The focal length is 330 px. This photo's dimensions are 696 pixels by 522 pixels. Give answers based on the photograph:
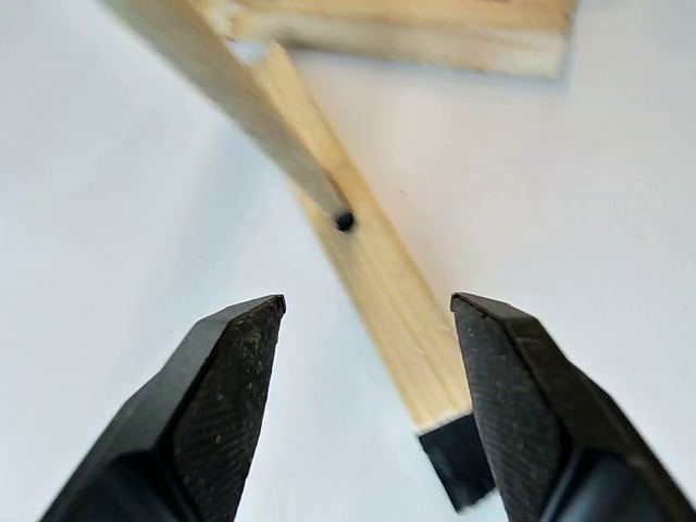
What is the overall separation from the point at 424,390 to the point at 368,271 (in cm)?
6.5

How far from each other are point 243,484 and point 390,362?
0.09m

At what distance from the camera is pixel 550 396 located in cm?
5.6

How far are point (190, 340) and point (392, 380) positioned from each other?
0.11 metres

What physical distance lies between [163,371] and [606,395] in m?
0.08

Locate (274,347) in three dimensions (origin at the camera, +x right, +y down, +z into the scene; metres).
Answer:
(-0.024, 0.019, 0.096)

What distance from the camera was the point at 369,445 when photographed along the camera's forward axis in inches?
5.90

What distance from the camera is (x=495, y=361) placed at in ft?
0.23

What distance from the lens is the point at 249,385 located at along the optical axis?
76 mm

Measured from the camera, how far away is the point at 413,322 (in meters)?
0.16

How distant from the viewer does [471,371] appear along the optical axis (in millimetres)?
87

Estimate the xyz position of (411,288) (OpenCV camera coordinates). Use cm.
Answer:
(2.8, 0.4, 16.5)

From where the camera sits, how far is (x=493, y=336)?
73mm

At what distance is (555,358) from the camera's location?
0.06 metres

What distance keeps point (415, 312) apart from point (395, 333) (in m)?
0.01

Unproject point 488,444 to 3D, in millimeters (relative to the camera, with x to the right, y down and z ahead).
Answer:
(31, 38, 77)

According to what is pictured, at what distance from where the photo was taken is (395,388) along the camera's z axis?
0.15 meters
